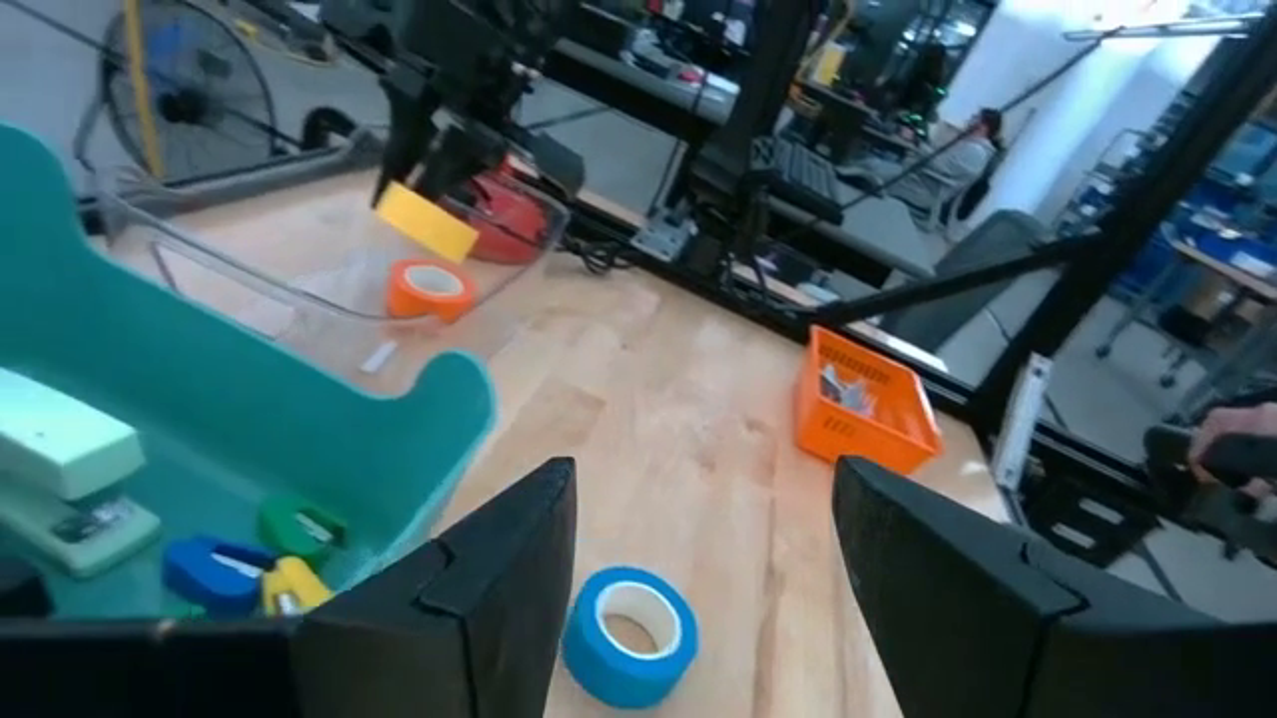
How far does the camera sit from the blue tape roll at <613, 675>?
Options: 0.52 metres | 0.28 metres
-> 0.28 metres
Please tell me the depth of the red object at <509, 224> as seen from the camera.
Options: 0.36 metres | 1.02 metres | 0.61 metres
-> 0.61 metres
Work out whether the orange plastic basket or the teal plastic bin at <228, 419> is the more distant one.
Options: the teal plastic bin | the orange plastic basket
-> the orange plastic basket
